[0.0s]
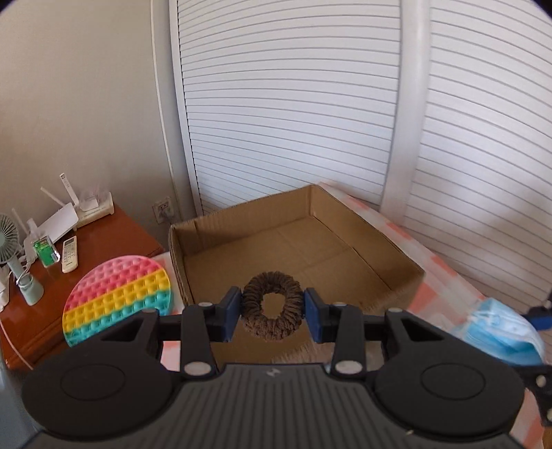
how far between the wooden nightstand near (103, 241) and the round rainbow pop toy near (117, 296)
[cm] about 28.6 cm
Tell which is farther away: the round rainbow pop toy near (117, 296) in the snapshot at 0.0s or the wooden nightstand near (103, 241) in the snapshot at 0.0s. the wooden nightstand
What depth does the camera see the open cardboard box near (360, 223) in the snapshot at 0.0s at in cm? about 35.0 cm
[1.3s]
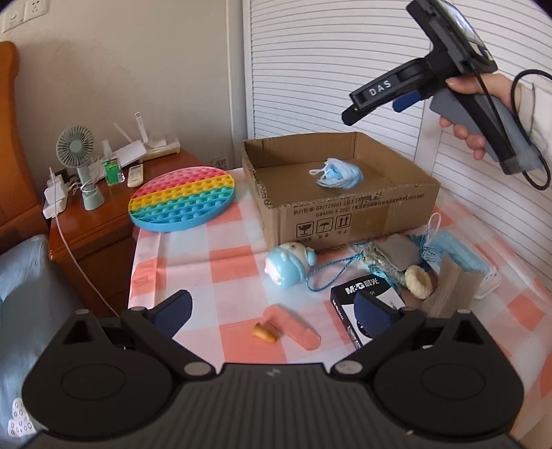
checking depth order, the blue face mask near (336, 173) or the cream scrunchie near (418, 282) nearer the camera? the cream scrunchie
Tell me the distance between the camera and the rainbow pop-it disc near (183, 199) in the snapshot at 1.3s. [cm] about 41.2 cm
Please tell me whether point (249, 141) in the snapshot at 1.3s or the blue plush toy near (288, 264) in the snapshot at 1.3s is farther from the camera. point (249, 141) in the snapshot at 1.3s
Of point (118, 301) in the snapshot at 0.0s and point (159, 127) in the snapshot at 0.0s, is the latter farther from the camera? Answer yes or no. yes
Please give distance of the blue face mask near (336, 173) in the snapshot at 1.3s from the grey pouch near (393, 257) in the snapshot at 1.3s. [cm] about 17.8 cm
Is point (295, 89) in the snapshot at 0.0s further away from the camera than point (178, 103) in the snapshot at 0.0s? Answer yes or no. no
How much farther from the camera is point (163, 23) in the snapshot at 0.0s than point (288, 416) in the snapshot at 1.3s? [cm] 55.6 cm
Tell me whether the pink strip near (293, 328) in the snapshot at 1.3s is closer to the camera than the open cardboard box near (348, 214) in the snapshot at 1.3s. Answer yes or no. yes
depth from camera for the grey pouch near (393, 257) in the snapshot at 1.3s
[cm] about 27.0 cm
